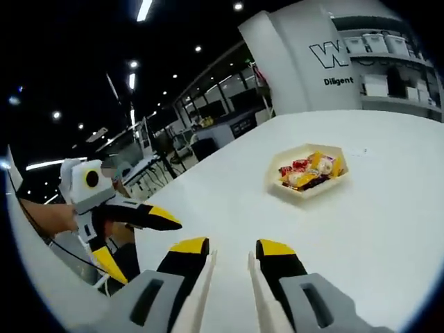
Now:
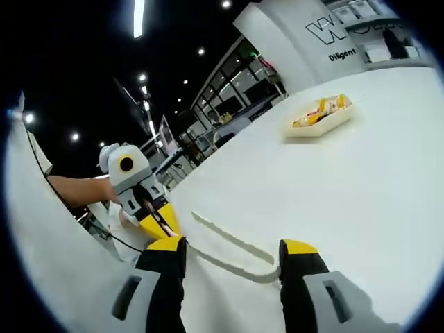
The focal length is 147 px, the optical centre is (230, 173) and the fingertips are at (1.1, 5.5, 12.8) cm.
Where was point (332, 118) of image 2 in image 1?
[324, 185]
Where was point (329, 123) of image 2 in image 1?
[318, 190]
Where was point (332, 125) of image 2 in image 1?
[321, 190]
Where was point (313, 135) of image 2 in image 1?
[299, 196]
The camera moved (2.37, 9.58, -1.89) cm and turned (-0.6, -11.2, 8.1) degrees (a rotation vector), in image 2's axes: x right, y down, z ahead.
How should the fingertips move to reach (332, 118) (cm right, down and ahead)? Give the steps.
Same point in image 1: (324, 185)
Lens distortion: too large to triangulate
Depth: about 21.4 cm
Right of the camera: about 19.3 cm
Down from the camera: about -10.5 cm
From the fingertips = (right, down, depth) - fingertips = (19.3, -10.5, 21.4) - (1.1, 5.5, 12.8) = (18.2, -16.0, 8.6) cm
Between the fingers? no
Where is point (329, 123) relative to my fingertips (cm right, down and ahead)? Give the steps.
Same point in image 1: (318, 190)
Lens distortion: too large to triangulate
Depth: about 22.1 cm
Right of the camera: about 18.7 cm
Down from the camera: about -9.5 cm
From the fingertips = (right, down, depth) - fingertips = (18.7, -9.5, 22.1) - (1.1, 5.5, 12.8) = (17.6, -15.0, 9.3) cm
Between the fingers? no
